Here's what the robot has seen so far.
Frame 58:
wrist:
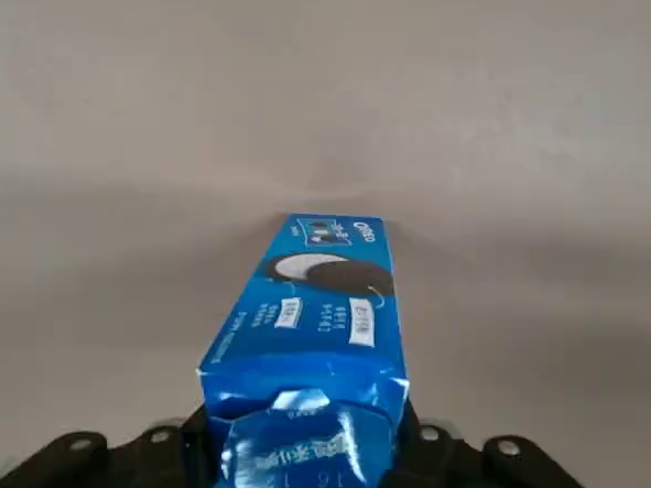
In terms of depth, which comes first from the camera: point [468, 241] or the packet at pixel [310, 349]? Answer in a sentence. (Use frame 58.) For point [468, 241] versus the packet at pixel [310, 349], closer to the camera is the packet at pixel [310, 349].
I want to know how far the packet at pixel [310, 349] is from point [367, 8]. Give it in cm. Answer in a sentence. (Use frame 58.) Taking depth into account, the packet at pixel [310, 349] and point [367, 8] are 24.0 centimetres apart.
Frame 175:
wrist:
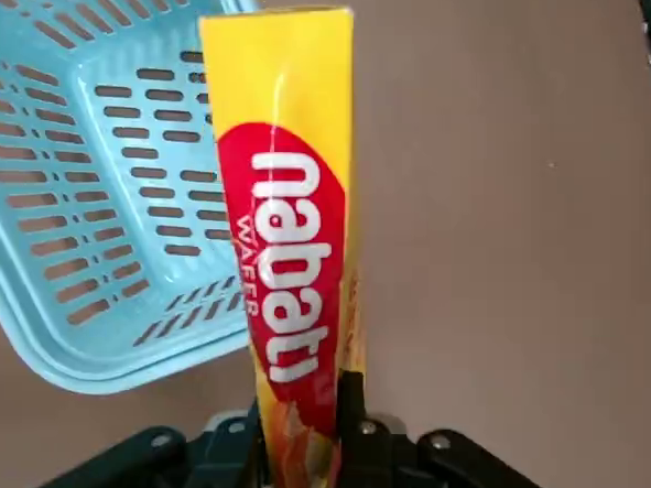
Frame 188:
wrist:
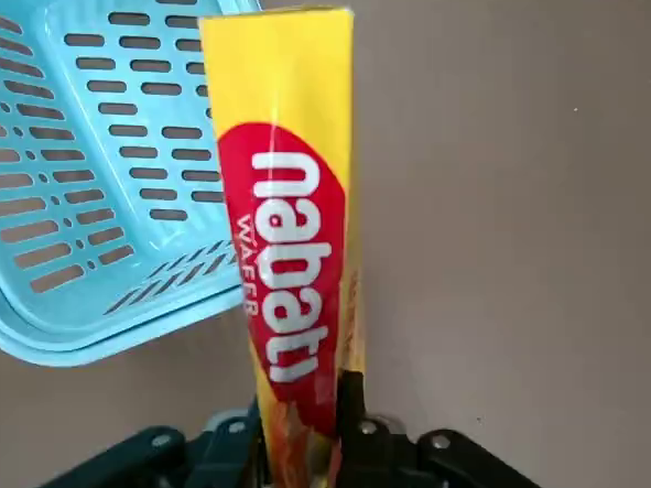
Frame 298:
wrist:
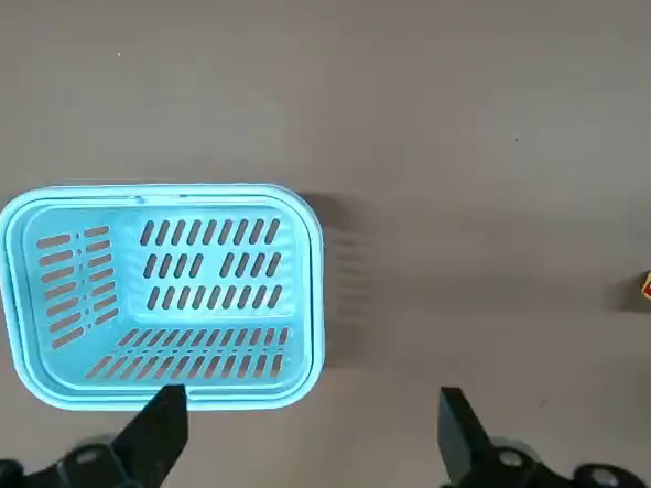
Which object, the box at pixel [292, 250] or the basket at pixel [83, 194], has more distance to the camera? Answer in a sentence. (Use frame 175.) Of the box at pixel [292, 250] and the basket at pixel [83, 194], the more remote from the camera is the basket.
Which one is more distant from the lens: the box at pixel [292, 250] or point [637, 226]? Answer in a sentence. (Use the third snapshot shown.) Looking at the box at pixel [292, 250] and point [637, 226], the one further back is point [637, 226].
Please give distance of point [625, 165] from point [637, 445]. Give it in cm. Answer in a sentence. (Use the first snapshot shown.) A straight line from point [625, 165] to point [637, 445] would be 23.3 centimetres long.
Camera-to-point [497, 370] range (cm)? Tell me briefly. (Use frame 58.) Point [497, 370] is at a depth of 32.2 centimetres.
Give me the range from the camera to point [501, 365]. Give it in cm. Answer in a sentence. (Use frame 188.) From where the picture was taken, point [501, 365] is about 45.1 centimetres away.
